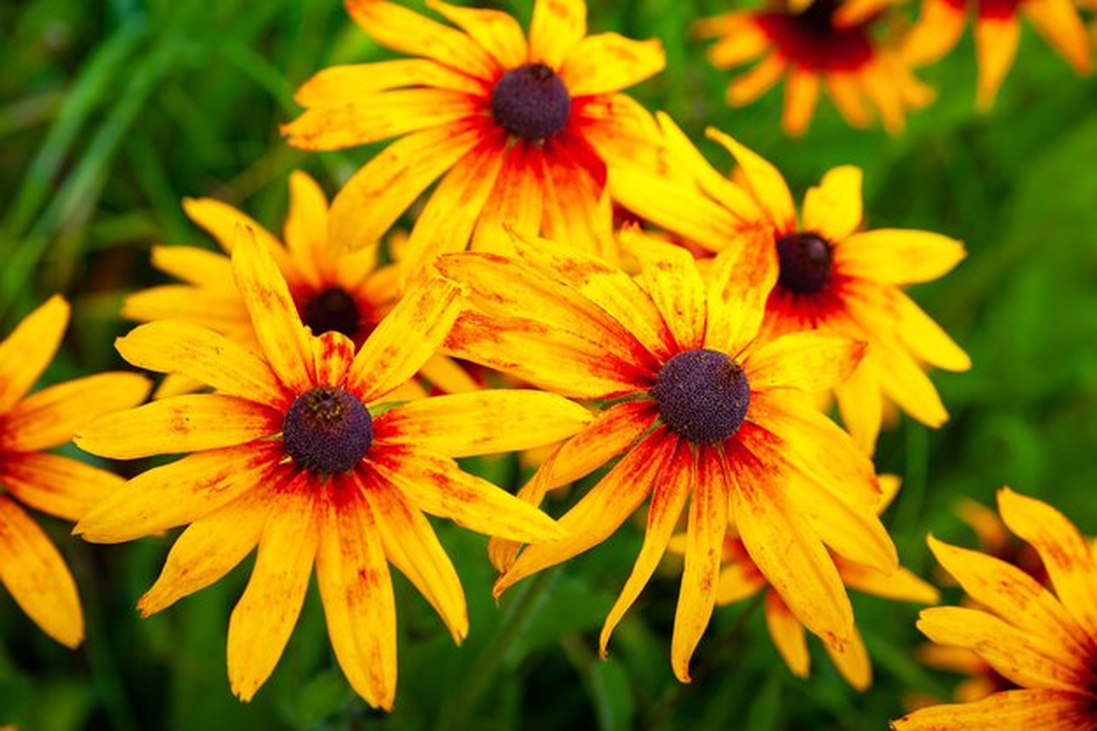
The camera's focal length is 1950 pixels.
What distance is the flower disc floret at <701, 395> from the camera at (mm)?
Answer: About 347 millimeters
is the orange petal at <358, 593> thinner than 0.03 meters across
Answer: Yes
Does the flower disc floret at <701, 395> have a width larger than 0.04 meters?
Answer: No
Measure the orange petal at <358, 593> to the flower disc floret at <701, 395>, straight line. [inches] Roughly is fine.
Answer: About 3 inches
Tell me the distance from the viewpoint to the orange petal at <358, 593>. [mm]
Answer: About 339 millimeters
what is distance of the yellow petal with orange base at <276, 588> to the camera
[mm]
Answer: About 336 millimeters
